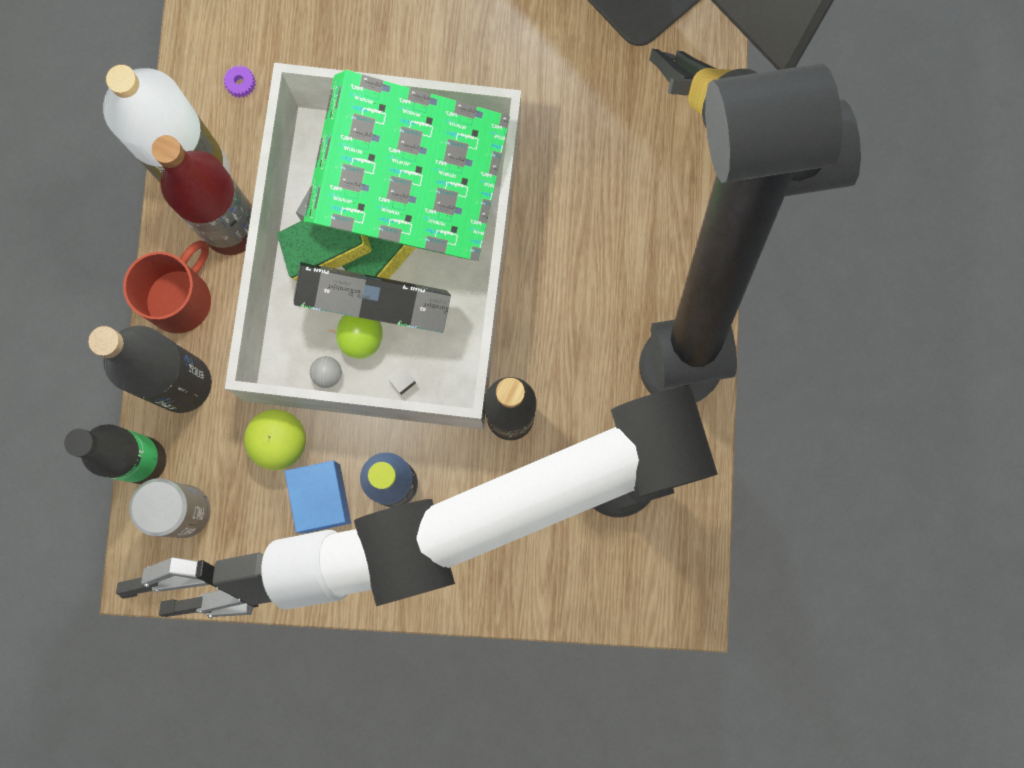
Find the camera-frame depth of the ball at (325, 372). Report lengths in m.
roughly 1.51 m

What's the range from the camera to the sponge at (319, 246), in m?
roughly 1.47 m

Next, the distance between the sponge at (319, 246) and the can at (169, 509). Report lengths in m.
roughly 0.35 m

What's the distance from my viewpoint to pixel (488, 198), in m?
roughly 1.45 m

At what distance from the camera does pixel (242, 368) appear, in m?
roughly 1.46 m

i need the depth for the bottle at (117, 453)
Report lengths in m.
roughly 1.38 m

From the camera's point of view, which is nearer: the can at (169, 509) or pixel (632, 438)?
pixel (632, 438)

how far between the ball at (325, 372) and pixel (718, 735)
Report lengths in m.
roughly 1.14 m

